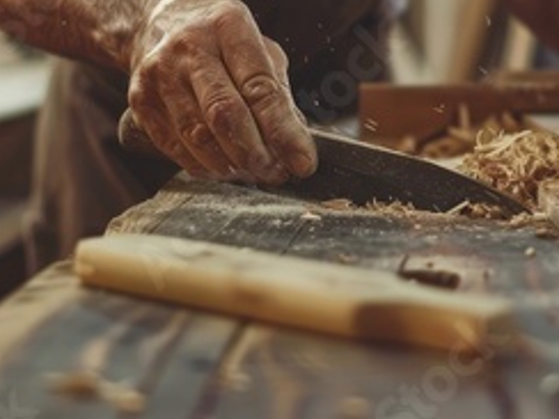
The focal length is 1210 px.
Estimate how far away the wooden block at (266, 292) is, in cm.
105.9
